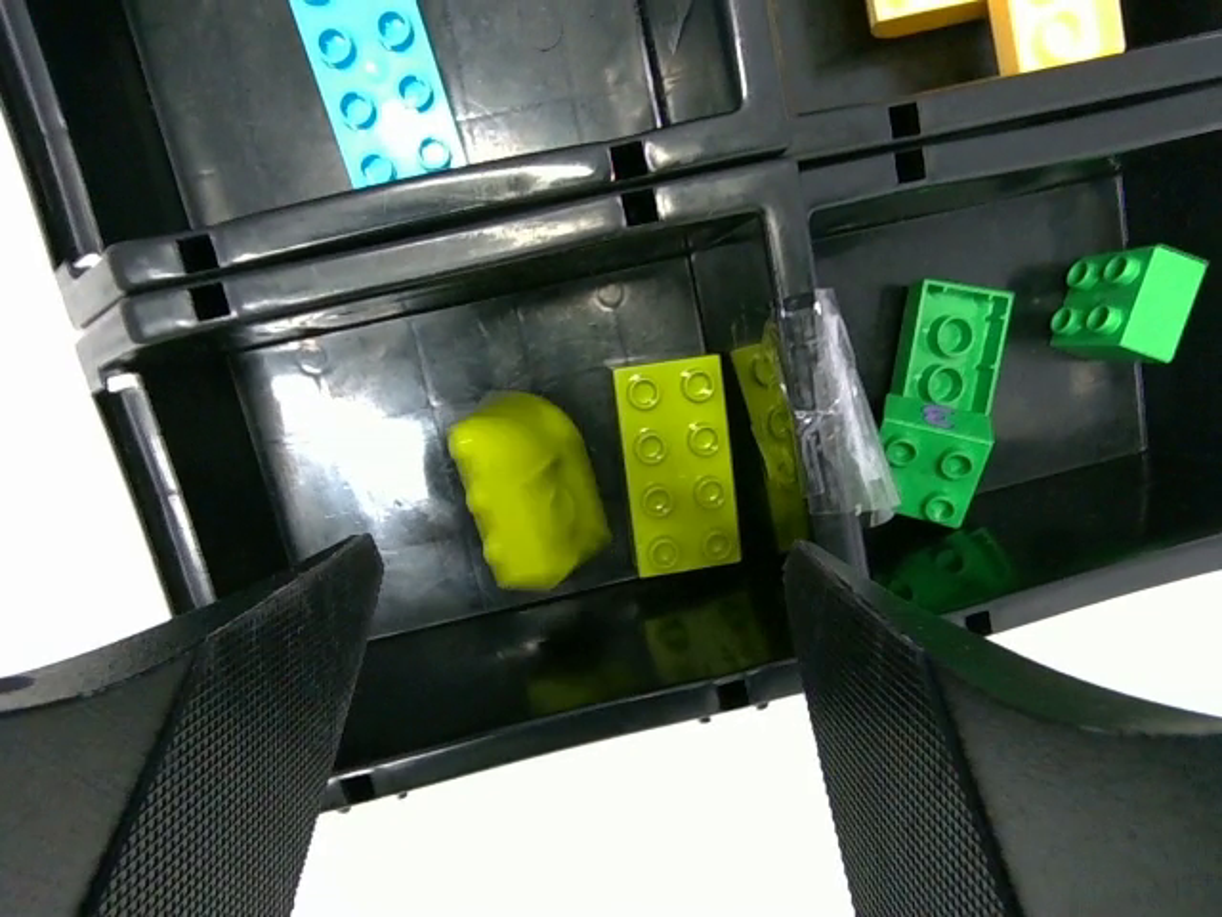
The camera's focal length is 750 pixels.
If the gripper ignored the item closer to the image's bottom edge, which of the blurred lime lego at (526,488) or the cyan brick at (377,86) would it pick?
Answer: The cyan brick.
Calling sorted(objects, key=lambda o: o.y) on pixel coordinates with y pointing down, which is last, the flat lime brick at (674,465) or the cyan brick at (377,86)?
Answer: The flat lime brick.
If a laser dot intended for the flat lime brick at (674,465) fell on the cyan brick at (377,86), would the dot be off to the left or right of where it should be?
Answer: Left.
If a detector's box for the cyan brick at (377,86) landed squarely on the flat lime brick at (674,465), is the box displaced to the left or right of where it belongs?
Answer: Right.
